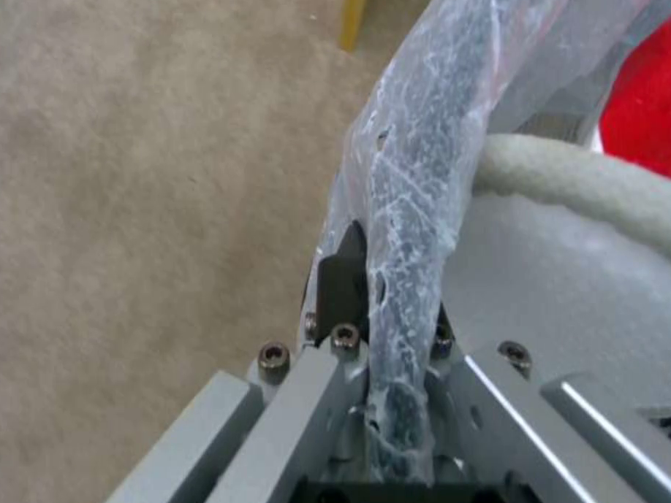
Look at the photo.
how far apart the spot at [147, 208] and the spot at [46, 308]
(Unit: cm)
14.2

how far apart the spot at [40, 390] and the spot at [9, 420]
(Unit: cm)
3.2

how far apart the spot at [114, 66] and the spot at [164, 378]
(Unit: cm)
38.1

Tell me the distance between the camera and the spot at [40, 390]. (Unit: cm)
38.0

